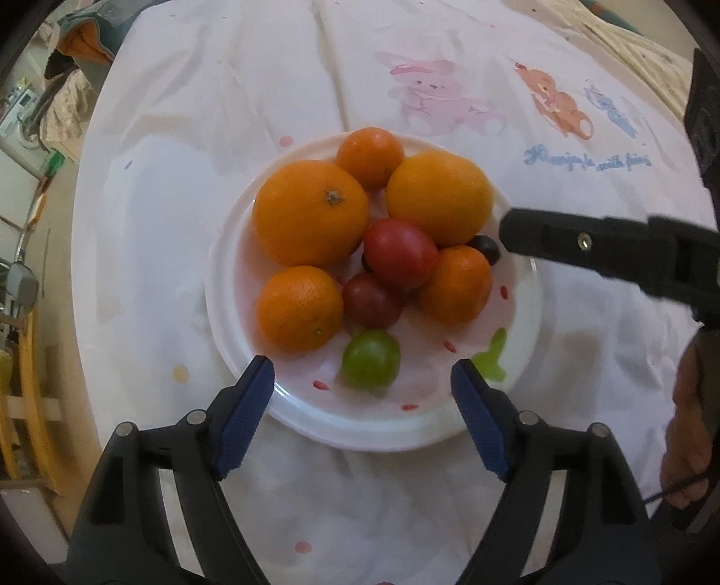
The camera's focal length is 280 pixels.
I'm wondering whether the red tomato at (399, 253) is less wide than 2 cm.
no

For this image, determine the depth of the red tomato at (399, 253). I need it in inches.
5.0 in

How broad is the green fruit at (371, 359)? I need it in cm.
2.9 cm

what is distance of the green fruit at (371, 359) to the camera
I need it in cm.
13.0 cm

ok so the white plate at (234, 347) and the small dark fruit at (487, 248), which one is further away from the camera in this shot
the small dark fruit

